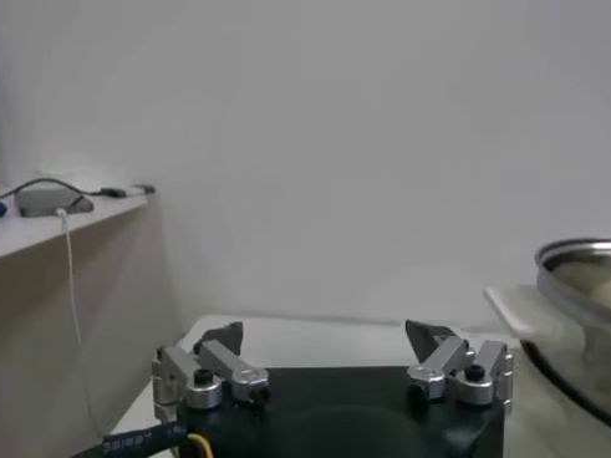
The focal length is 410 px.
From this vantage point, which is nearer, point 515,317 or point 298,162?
point 515,317

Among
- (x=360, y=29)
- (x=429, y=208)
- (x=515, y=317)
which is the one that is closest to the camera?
(x=515, y=317)

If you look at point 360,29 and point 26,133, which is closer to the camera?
point 360,29

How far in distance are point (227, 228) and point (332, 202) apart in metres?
0.188

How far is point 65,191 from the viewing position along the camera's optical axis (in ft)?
1.879

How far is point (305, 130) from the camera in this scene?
655mm

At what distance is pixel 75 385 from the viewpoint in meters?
0.799

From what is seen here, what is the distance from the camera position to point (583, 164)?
0.614 meters

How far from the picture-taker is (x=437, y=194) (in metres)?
0.650

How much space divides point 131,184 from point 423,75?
0.515 metres

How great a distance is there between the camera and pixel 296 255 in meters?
0.700

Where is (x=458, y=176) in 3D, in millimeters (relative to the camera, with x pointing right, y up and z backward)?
(240, 82, -640)

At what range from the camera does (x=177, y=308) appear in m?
0.744

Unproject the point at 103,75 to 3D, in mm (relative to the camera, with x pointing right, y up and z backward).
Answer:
(-336, 256, -679)

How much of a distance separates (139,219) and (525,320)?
2.064 ft

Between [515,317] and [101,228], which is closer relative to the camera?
[515,317]

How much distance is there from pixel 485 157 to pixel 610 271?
270 millimetres

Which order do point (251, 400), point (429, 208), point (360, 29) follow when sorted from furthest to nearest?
point (429, 208), point (360, 29), point (251, 400)

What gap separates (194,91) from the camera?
0.666 metres

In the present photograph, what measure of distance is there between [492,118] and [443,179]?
0.113 metres

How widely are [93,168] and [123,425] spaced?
45.4 centimetres

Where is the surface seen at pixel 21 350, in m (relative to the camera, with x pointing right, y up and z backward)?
(-0.558, -0.238, -0.793)

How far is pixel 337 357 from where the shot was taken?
591 millimetres
